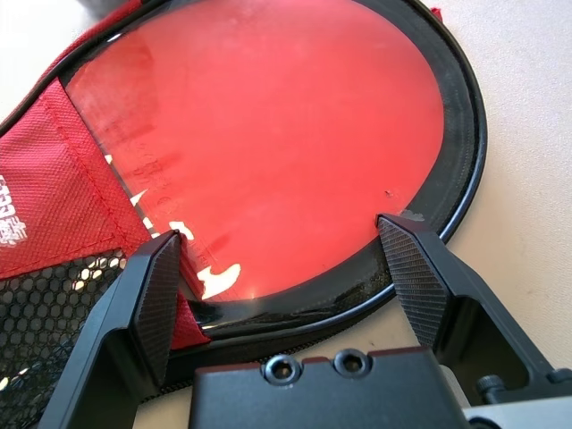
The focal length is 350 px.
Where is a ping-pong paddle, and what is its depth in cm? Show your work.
Location: (269, 134)
Endpoints: (141, 207), (406, 38)
Apparent size = sqrt((406 - 141)**2 + (207 - 38)**2) = 314 px
True size ~ 13.6 cm
Distance from the camera = focal length * true size / apparent size = 350 * 13.6 / 314 = 15.2 cm
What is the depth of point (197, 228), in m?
0.13
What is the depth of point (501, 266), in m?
0.13
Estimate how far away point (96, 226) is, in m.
0.14
